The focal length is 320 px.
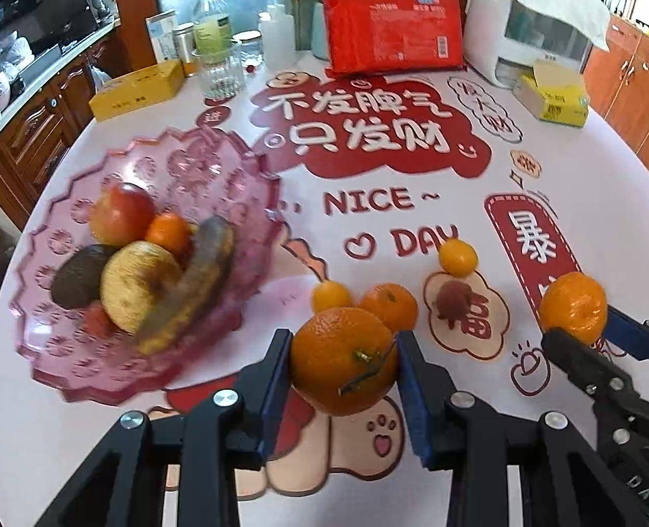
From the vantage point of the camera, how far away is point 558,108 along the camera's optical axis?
16.30 inches

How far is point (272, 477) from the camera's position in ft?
0.614

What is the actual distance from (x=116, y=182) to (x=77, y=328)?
0.542 feet

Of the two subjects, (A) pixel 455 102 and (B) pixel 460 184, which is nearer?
(B) pixel 460 184

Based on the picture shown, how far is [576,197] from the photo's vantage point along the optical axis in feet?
1.103

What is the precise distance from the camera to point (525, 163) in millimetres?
369

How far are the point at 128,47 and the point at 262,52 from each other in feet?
1.095

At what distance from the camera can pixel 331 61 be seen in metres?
0.463

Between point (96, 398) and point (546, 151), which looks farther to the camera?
point (546, 151)

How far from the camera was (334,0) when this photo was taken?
15.17 inches

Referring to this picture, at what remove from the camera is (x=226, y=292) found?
0.704 feet

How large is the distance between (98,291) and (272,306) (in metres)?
0.153

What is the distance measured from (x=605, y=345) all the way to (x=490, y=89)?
505mm

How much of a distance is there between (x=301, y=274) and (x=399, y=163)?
185 millimetres

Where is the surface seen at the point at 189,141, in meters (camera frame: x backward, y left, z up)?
(-0.294, 0.141, 0.125)

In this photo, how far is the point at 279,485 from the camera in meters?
0.184

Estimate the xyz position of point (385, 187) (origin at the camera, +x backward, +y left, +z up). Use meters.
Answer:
(-0.335, -0.066, 0.083)

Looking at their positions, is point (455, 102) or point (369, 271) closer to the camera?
point (369, 271)

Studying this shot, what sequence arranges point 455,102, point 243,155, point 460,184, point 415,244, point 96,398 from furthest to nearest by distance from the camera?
point 455,102 → point 460,184 → point 415,244 → point 243,155 → point 96,398

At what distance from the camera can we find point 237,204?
274 mm

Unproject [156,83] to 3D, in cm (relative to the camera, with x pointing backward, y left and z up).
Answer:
(-44.7, 30.4, 31.7)

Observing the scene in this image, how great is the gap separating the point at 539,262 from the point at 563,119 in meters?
0.380

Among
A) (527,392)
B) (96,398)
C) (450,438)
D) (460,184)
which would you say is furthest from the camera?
(460,184)
